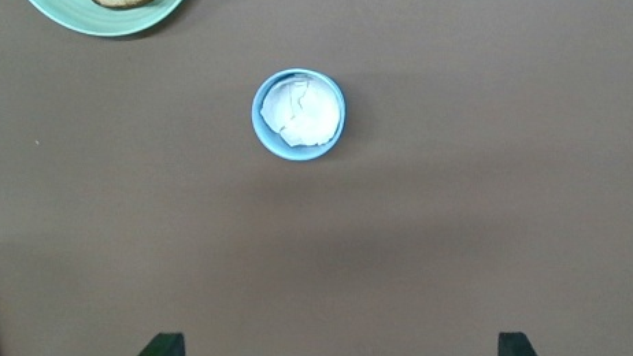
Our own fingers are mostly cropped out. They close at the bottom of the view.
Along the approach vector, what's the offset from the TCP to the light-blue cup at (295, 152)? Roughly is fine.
34 cm

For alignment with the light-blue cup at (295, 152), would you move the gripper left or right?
left

